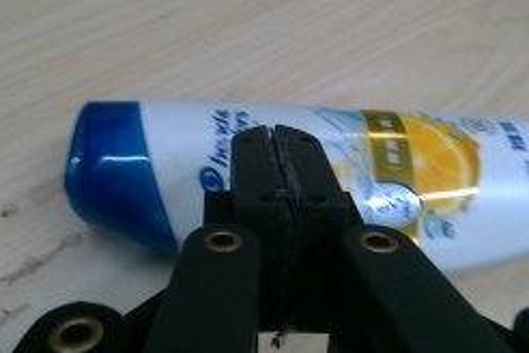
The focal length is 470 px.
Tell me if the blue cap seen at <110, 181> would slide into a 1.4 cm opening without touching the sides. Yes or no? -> no
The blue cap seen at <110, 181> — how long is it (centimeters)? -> about 4.7 cm
